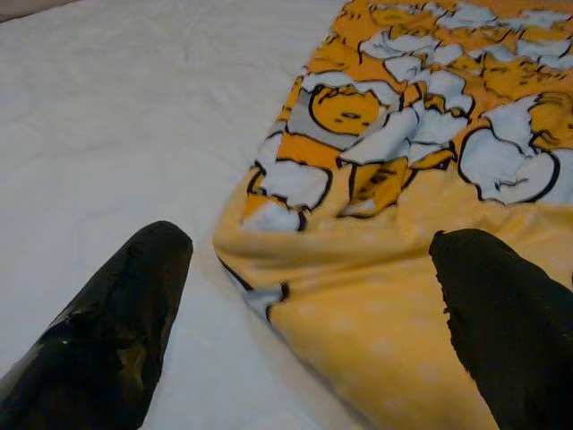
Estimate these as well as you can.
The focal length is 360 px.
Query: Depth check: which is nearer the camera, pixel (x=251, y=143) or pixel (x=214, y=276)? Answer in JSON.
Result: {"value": "pixel (x=214, y=276)"}
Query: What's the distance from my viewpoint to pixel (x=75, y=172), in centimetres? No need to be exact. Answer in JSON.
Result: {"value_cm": 39}
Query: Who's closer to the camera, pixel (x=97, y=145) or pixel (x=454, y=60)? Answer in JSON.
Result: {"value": "pixel (x=97, y=145)"}
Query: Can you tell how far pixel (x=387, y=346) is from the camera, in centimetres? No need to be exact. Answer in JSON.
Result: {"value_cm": 19}
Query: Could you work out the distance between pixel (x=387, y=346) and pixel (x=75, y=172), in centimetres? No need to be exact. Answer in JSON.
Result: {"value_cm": 36}
